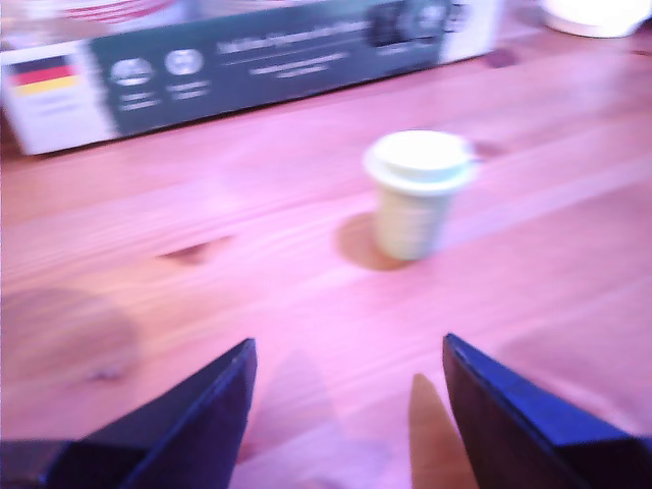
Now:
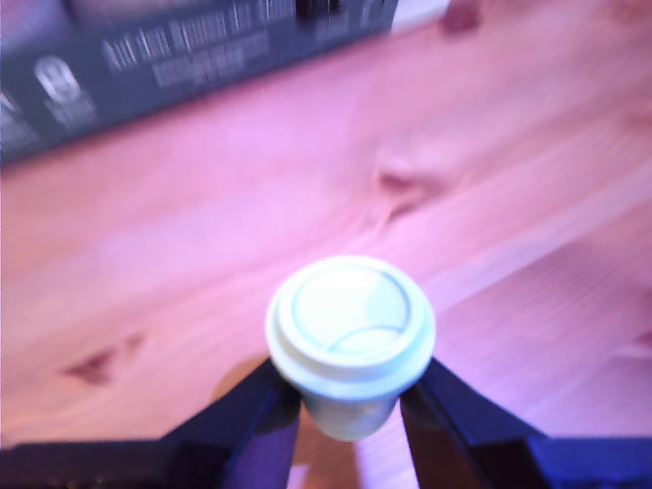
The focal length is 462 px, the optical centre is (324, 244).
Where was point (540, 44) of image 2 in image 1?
[573, 72]
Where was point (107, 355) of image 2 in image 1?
[201, 246]
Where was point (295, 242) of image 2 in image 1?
[366, 183]
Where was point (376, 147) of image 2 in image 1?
[434, 128]
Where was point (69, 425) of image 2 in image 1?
[165, 290]
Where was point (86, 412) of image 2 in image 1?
[180, 282]
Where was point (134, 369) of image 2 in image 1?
[224, 256]
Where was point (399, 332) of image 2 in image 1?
moved
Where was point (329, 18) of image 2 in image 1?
[390, 43]
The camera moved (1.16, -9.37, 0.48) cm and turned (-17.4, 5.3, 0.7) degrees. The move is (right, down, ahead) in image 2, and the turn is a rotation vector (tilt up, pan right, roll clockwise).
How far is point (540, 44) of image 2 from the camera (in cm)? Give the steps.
In image 1: (573, 72)
Lens distortion: small
With the camera's turn undone = (573, 72) rotated by (17.4, -5.3, -0.7) degrees = (556, -104)
Parallax in y = -104 − 44 = -148 px
Pixels from centre = -104 − 244 = -348 px
Depth = (focal length × move down − pixels from centre × move ahead) / parallax = (462 × (-9.37) − (-348) × 0.48) / (-148) = (-4328.94 − (-167.04)) / (-148) = -4161.9 / (-148) = 28.1 cm
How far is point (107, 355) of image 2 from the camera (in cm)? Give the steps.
In image 1: (201, 246)
Lens distortion: small
With the camera's turn undone = (201, 246) rotated by (17.4, -5.3, -0.7) degrees = (146, 101)
Parallax in y = 101 − 355 = -254 px
Pixels from centre = 101 − 244 = -143 px
Depth = (focal length × move down − pixels from centre × move ahead) / parallax = (462 × (-9.37) − (-143) × 0.48) / (-254) = (-4328.94 − (-68.64)) / (-254) = -4260.3 / (-254) = 16.8 cm
